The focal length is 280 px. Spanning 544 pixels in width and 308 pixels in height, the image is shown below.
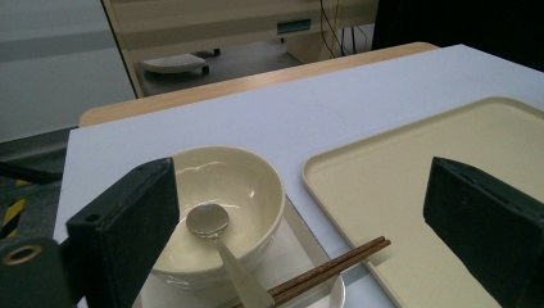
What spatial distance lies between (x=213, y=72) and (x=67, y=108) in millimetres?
900

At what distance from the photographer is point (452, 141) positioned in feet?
1.183

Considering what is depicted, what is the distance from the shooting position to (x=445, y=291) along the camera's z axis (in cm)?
21.5

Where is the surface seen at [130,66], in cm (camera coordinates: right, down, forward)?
(-67.0, -41.4, 130.2)

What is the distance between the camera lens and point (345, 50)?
1.871 m

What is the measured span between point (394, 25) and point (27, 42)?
5.350 feet

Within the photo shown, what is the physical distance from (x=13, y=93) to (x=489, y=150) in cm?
159.7

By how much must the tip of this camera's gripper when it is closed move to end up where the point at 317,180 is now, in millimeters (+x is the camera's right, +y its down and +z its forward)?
(40, 21, 194)

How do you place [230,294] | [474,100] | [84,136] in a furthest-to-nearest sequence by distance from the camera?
1. [474,100]
2. [84,136]
3. [230,294]

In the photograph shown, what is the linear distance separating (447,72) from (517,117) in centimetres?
16.2

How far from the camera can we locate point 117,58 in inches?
48.62

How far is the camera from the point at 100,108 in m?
0.474

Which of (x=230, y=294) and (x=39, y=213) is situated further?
(x=39, y=213)

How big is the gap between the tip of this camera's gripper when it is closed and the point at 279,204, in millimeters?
97

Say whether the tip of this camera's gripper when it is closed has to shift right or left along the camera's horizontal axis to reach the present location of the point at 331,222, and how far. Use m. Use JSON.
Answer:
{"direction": "right", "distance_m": 0.047}

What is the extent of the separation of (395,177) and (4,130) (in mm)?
1615

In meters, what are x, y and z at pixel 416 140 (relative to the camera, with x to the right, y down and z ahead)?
(0.188, -0.018, 0.363)

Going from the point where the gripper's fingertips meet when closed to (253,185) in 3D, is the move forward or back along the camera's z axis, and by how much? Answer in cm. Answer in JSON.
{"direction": "forward", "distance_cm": 13.4}

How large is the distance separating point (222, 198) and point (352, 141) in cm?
17.7

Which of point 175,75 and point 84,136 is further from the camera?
point 175,75

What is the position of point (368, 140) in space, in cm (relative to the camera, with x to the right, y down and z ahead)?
(12.2, -1.7, 35.3)

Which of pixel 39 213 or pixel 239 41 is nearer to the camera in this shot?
pixel 39 213

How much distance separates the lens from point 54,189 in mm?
1130

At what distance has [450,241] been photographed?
0.271 ft

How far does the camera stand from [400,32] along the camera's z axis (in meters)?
1.417

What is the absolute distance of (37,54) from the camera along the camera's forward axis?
111.3 centimetres

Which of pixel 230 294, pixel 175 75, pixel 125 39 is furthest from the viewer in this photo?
pixel 175 75
